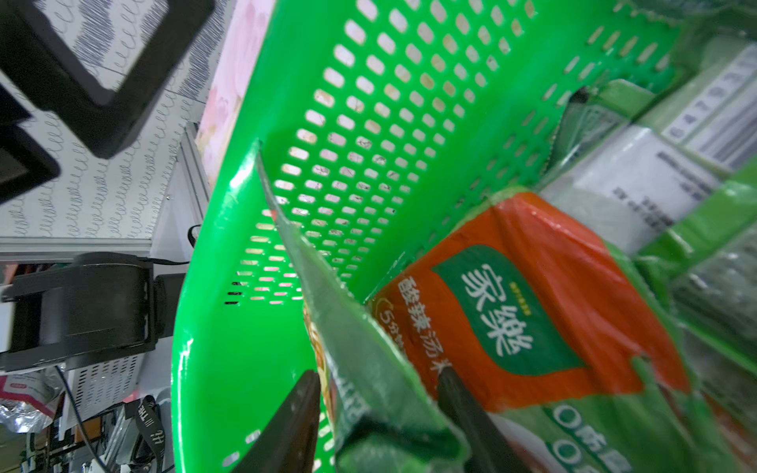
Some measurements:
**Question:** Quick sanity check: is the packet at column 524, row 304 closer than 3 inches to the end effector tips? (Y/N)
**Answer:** Y.

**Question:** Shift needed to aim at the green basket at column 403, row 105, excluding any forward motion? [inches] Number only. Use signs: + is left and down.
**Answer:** (-0.4, -3.2)

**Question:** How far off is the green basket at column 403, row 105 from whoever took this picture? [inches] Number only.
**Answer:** 4.4

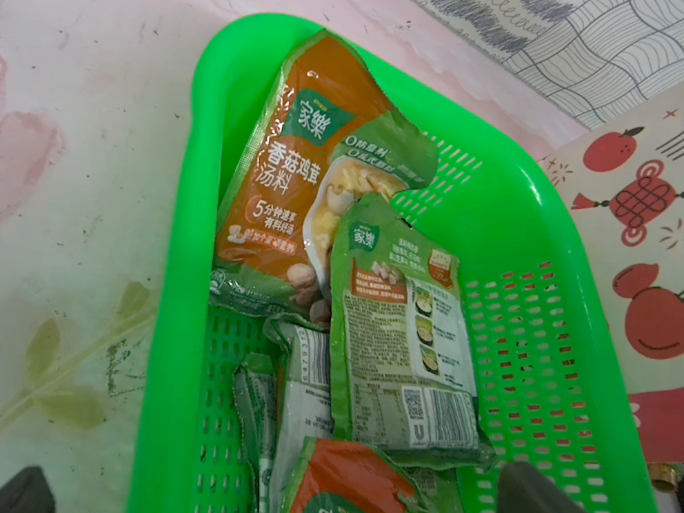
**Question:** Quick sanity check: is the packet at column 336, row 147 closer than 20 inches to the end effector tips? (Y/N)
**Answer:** Y.

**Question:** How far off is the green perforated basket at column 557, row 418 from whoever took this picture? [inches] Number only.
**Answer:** 10.5

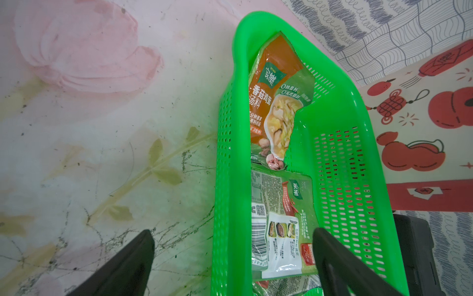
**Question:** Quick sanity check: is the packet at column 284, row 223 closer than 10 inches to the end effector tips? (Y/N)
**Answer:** Y.

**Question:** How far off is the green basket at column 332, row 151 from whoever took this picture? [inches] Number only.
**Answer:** 11.4

